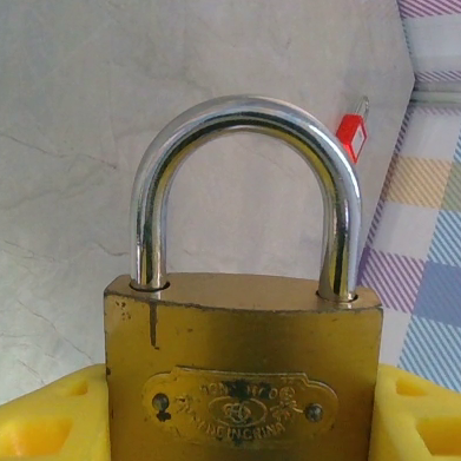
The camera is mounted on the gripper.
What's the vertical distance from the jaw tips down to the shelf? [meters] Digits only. 0.167
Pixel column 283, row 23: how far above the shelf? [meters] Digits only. 0.000
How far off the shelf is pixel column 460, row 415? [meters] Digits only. 0.206
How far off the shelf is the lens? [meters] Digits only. 0.210
